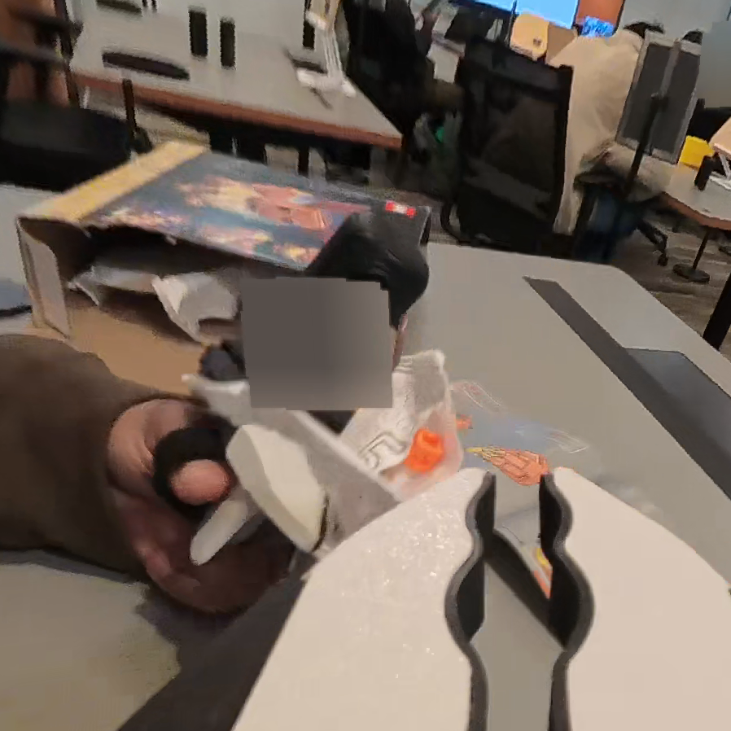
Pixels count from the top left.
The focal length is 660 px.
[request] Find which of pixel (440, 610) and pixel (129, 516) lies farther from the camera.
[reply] Pixel (129, 516).
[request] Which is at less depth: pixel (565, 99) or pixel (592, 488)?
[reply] Pixel (592, 488).
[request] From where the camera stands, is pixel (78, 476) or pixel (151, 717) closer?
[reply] Pixel (151, 717).
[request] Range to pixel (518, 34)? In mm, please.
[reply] About 4333 millimetres.
